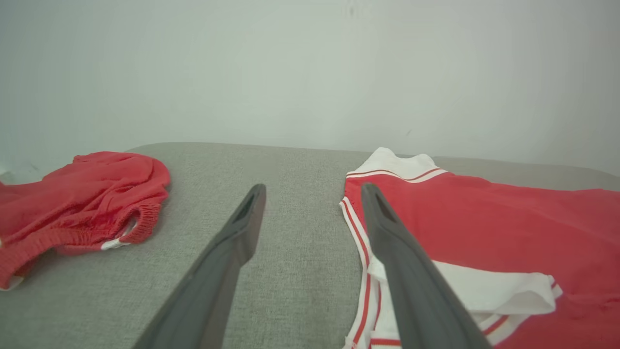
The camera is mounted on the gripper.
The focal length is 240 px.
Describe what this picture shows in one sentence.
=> Two dark gripper fingers reach over a grey surface with a crumpled red cloth item on the left and a red and white garment on the right, in front of a pale wall.
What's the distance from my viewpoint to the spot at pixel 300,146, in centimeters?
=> 63.9 centimetres
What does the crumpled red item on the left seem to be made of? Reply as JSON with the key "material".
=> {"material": "fabric"}
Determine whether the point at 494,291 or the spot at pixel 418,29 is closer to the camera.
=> The point at 494,291
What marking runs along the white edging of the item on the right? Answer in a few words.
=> Red stripes
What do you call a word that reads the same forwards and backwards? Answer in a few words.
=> A palindrome
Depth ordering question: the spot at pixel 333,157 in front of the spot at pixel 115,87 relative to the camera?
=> Yes
